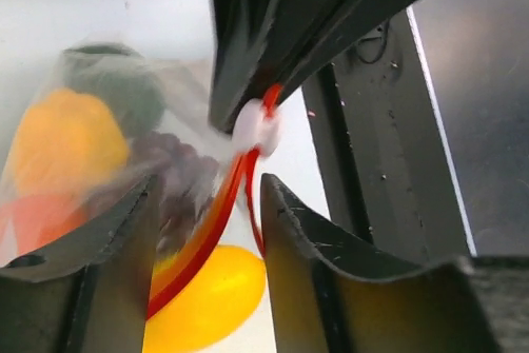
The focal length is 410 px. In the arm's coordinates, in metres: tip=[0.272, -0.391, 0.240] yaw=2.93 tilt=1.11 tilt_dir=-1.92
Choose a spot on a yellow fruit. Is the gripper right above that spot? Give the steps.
Yellow fruit: at (226, 291)
Where the gripper would land: (209, 186)
Offset right in the image ~ 0.028 m
Offset up in the image ~ -0.048 m
Image right, in the arm's axes = (cos(yaw), sin(yaw)) = (cos(2.93), sin(2.93)) = (-0.978, 0.210)
Image up, in the arm's axes = (-sin(yaw), cos(yaw)) = (-0.210, -0.978)
Move = offset right * image right + offset up * image up = 0.028 * (-0.978, 0.210) + (-0.048) * (-0.210, -0.978) = (-0.017, 0.053) m
Target = tip + move = (0.272, -0.391) + (-0.017, 0.053) = (0.255, -0.338) m
Length of the move = sqrt((-0.017)**2 + 0.053**2) = 0.056 m
Lined up (within 0.02 m)? 0.056 >= 0.02, so no
